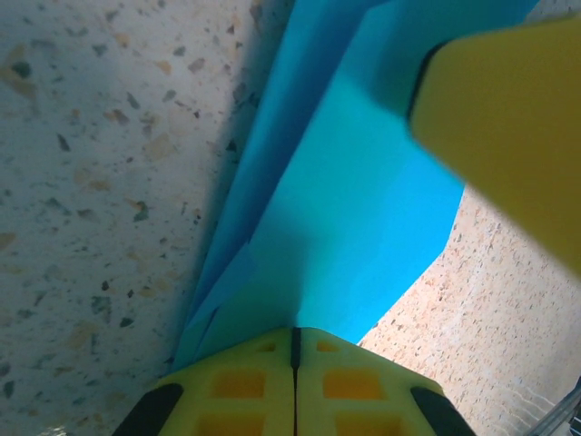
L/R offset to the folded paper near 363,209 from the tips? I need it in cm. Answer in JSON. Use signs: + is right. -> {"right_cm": 1.8}
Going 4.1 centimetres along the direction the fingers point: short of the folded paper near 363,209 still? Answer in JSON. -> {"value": false}
